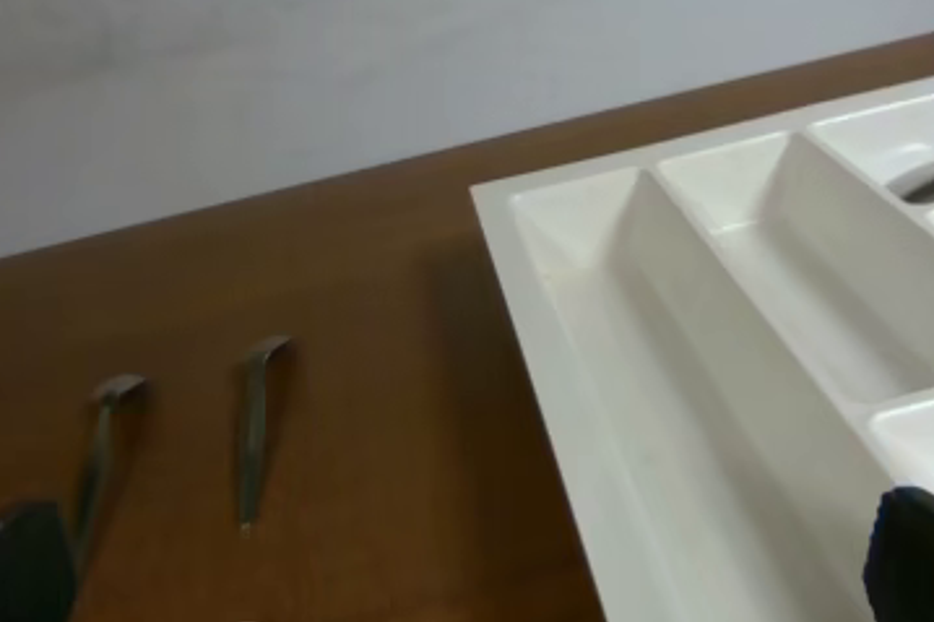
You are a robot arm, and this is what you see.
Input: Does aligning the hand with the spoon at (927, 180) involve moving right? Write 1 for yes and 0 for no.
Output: 1
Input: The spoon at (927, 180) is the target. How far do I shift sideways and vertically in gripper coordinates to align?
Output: right by 0.242 metres, down by 0.099 metres
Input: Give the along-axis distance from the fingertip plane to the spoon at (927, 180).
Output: 0.351 metres
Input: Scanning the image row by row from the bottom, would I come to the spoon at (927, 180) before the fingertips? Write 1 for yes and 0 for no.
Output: 0
